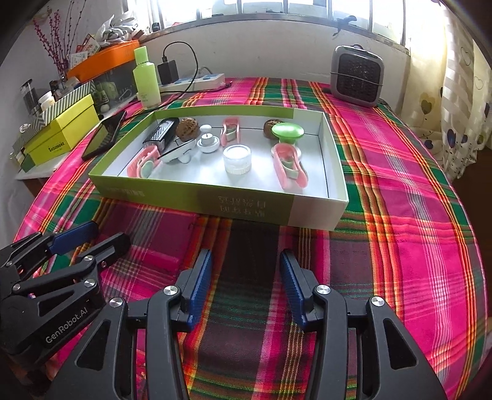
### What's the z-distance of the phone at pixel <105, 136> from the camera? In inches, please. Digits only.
10.6

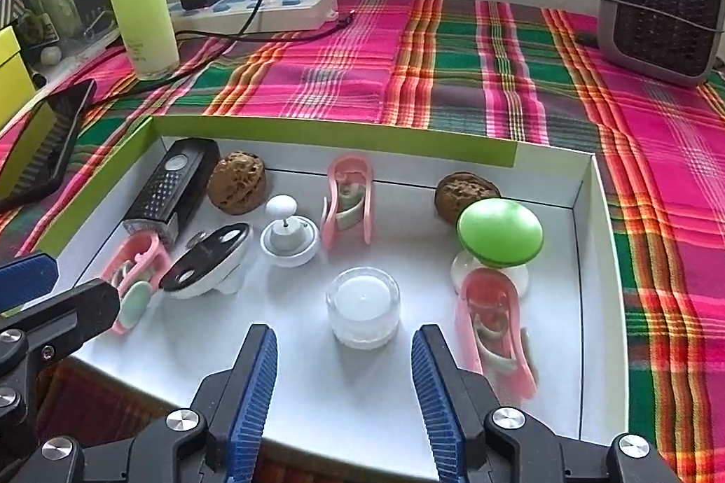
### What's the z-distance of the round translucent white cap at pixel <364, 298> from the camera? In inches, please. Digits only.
6.1

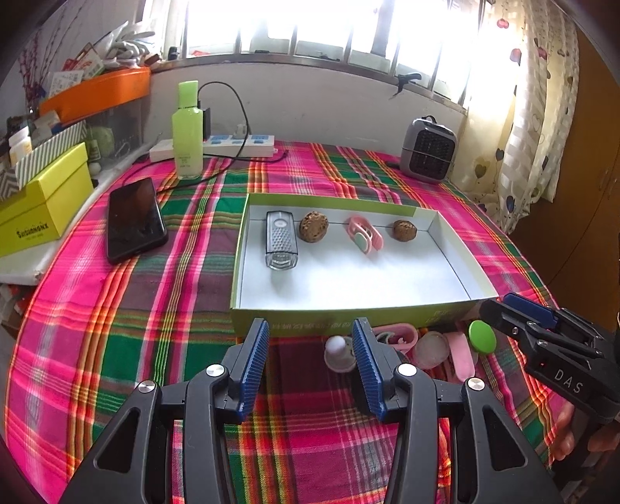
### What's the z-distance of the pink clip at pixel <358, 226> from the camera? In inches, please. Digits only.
9.8

